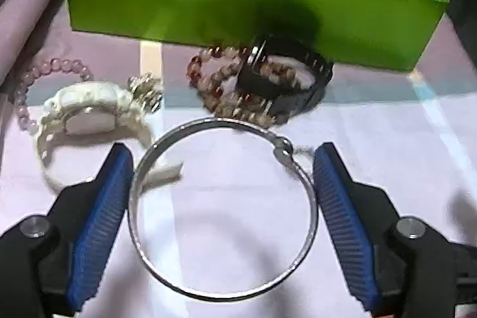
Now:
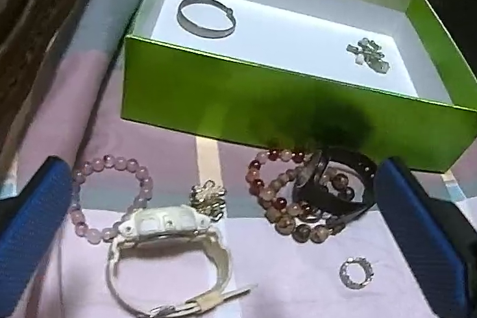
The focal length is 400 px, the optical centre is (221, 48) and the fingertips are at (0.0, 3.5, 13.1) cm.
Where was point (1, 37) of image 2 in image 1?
out of view
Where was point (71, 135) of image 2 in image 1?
[17, 32]
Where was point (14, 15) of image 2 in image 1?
out of view
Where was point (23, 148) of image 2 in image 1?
out of view
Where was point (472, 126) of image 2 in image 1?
[431, 18]
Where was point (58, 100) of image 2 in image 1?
[6, 7]
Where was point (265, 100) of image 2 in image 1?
[212, 1]
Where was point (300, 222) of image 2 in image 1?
[239, 109]
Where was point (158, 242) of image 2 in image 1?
[86, 122]
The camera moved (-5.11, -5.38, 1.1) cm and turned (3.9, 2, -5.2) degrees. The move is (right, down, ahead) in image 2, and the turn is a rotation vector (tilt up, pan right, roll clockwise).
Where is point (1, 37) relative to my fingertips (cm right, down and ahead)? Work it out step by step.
Same point in image 1: out of view, so can't triangulate
Estimated depth ≈ 16.3 cm
Right of the camera ≈ -10.1 cm
Down from the camera ≈ -0.5 cm
From the fingertips = (right, down, depth) - fingertips = (-10.1, -0.5, 16.3) - (0.0, 3.5, 13.1) = (-10.1, -4.0, 3.2) cm
Between the fingers? no
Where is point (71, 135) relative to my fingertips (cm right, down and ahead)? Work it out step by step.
Same point in image 1: (17, 32)
Lens distortion: too large to triangulate
Estimated depth ≈ 20.9 cm
Right of the camera ≈ -8.4 cm
Down from the camera ≈ 4.9 cm
From the fingertips = (right, down, depth) - fingertips = (-8.4, 4.9, 20.9) - (0.0, 3.5, 13.1) = (-8.4, 1.4, 7.8) cm
Between the fingers? no
